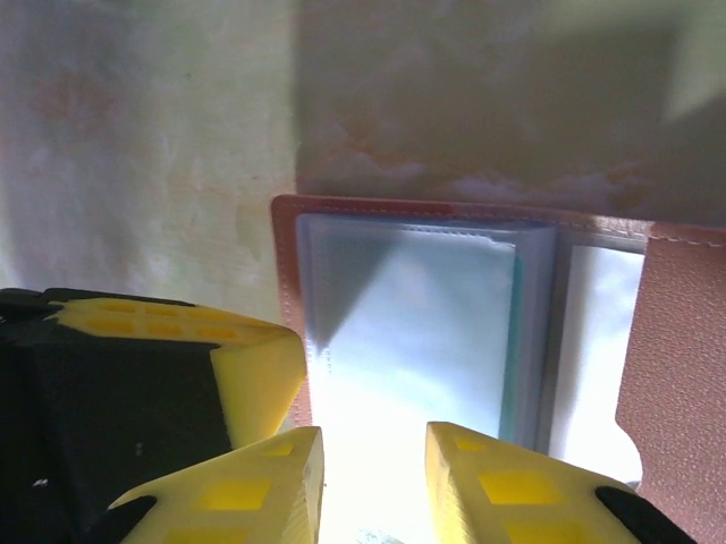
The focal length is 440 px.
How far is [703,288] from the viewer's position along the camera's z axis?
0.250ft

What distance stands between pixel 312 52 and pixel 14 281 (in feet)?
0.943

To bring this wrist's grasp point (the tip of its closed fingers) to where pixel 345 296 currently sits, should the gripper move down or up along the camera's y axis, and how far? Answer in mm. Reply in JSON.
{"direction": "up", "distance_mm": 30}

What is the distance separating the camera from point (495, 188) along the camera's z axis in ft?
0.344

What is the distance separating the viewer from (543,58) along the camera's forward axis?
0.092 m

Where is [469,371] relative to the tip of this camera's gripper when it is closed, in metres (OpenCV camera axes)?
(0.023, -0.013, 0.011)

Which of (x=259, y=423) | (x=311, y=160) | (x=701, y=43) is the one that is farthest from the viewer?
(x=311, y=160)

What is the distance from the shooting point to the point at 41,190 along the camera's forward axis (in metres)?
0.235

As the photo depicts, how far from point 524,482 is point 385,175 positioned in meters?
0.081

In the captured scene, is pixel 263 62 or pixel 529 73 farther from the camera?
pixel 263 62

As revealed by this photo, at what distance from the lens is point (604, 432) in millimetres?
94

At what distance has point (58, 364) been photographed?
83 mm

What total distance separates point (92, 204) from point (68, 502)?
0.161 meters

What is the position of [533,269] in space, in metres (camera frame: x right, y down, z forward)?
(0.035, -0.001, 0.091)

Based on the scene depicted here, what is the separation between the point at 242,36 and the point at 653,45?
10.9cm

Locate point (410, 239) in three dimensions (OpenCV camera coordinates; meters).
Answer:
(0.010, -0.008, 0.104)

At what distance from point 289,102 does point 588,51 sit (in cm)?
8.0

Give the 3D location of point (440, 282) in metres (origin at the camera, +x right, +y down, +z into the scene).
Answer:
(0.017, 0.002, 0.102)

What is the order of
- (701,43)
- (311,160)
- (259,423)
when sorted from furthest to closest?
(311,160)
(259,423)
(701,43)

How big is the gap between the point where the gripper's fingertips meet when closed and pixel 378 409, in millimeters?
32

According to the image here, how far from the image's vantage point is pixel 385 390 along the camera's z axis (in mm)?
121

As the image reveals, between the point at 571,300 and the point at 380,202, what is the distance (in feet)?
0.183

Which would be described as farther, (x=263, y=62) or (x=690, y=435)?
(x=263, y=62)

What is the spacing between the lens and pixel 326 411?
139 millimetres

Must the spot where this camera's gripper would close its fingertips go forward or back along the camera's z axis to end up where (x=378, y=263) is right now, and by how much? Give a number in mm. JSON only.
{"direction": "forward", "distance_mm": 18}

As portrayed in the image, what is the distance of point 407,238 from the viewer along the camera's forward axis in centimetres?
10.4

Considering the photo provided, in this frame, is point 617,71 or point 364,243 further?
point 364,243
